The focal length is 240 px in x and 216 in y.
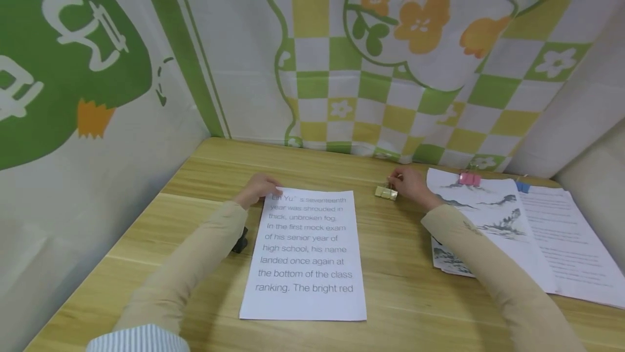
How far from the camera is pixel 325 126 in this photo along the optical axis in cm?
64.0

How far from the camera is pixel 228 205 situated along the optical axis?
40.2 cm

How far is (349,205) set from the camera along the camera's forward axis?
56.0cm

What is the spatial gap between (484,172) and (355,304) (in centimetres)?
51.6

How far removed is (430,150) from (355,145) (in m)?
0.213

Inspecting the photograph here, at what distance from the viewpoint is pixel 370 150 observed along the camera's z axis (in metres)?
0.678

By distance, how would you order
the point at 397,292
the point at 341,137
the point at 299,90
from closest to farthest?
1. the point at 397,292
2. the point at 299,90
3. the point at 341,137

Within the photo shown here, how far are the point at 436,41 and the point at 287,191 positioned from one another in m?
0.443

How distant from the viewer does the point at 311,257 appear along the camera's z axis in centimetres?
47.0

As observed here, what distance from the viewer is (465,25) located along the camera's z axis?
40.0 cm

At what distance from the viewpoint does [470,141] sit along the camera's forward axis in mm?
597

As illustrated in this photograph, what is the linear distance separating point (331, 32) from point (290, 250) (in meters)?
0.494

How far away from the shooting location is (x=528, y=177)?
639mm

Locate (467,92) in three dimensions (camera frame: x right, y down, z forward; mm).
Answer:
(324, -202, 526)

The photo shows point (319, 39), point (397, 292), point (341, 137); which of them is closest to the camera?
point (397, 292)

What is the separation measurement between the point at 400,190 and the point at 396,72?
27.5 centimetres

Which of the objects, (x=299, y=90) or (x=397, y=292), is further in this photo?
(x=299, y=90)

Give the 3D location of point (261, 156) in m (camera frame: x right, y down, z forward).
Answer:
(-0.167, -0.058, 0.678)

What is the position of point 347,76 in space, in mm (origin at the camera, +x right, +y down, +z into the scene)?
(62, -250, 546)

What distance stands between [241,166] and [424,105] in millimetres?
483

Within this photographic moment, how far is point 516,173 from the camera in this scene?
664mm

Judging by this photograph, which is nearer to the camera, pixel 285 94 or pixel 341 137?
pixel 285 94
